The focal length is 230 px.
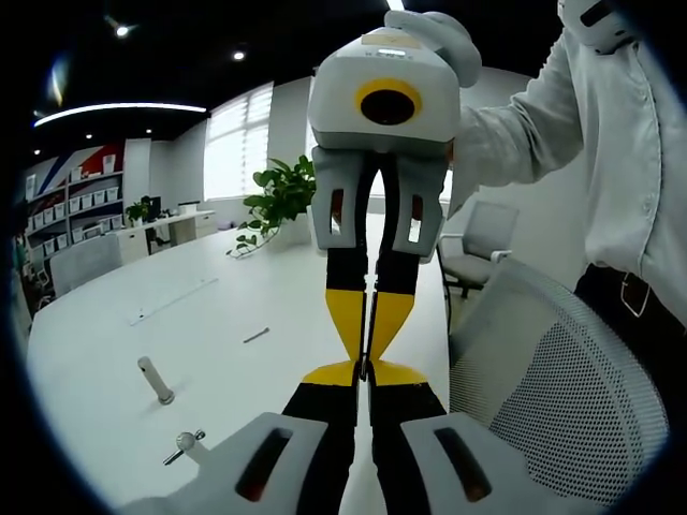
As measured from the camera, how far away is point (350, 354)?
120 millimetres

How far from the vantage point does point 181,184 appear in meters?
3.425

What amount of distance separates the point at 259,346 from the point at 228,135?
3.946 meters

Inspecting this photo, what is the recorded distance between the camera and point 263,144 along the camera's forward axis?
268.8 centimetres

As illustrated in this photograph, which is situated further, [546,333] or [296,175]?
[296,175]

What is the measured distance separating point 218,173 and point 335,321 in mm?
4104

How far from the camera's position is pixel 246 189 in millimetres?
2958

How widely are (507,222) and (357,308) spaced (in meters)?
1.840

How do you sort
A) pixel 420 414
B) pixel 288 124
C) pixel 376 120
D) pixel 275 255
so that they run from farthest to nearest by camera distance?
1. pixel 288 124
2. pixel 275 255
3. pixel 376 120
4. pixel 420 414

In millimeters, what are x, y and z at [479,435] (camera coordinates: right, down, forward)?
(34, 50, 44)

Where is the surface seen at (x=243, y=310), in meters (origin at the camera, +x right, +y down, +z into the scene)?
(-0.229, 0.097, 0.392)

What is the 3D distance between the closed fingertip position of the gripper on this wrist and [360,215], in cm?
8.5

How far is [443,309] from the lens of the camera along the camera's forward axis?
1.395 feet

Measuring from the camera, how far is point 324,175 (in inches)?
4.77

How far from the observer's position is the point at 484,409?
0.191 meters

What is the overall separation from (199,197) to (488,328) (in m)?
4.614

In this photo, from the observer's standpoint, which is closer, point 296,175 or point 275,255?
point 275,255

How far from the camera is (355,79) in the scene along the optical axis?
2.55 inches

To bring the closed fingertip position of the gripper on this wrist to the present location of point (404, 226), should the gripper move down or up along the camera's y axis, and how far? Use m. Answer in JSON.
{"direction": "up", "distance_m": 0.077}

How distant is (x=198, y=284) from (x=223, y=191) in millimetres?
3436

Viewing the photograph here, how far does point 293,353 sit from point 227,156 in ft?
12.652

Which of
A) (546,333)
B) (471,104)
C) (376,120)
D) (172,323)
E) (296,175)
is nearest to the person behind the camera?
(376,120)

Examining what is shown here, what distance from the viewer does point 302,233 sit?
851 millimetres

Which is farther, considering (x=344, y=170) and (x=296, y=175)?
(x=296, y=175)

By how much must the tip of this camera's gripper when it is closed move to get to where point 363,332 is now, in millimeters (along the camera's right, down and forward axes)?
(-2, -20, 4)

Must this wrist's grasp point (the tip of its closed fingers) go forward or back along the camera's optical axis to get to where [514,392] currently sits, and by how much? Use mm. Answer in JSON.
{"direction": "forward", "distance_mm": 58}

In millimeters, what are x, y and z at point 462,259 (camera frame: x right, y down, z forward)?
(795, -14, 1650)
